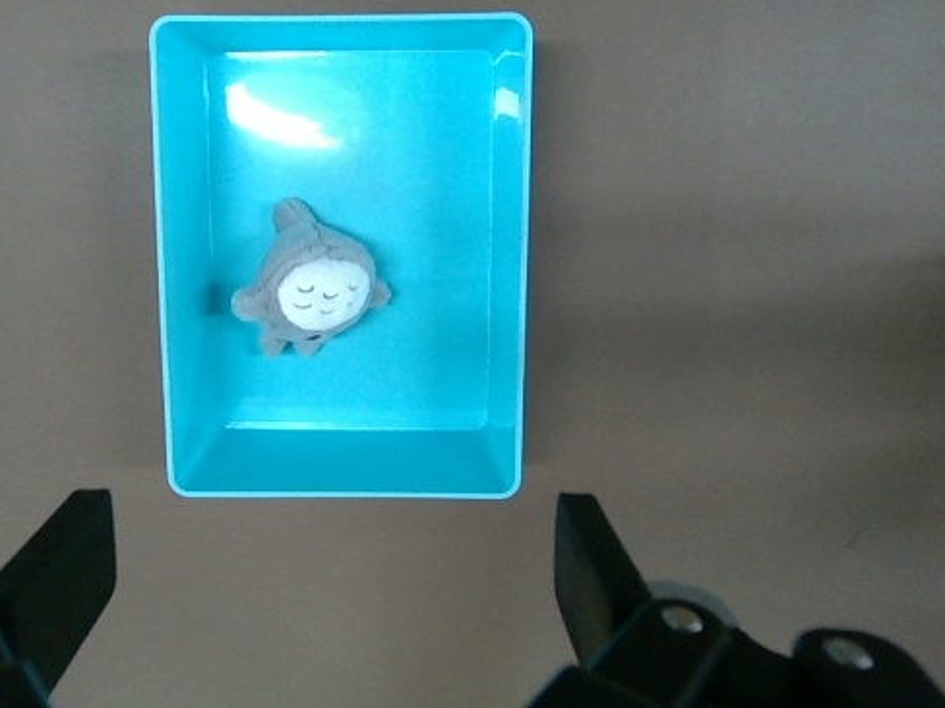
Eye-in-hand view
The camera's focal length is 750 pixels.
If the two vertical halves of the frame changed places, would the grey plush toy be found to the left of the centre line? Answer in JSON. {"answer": "no"}
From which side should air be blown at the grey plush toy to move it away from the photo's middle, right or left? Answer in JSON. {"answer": "right"}
